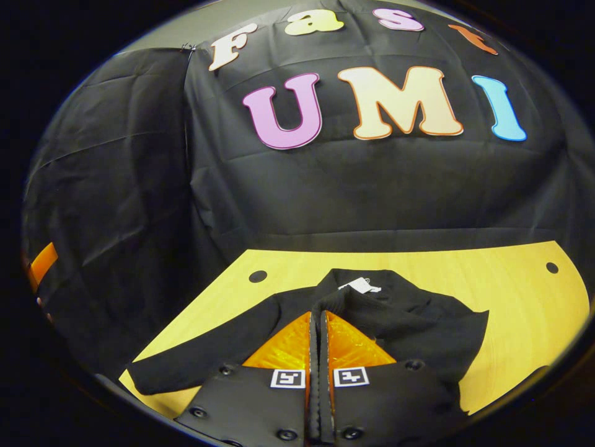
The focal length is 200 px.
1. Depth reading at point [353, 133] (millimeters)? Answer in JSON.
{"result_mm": 577}
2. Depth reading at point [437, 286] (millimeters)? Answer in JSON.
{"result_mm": 345}
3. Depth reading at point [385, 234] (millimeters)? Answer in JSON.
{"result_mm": 681}
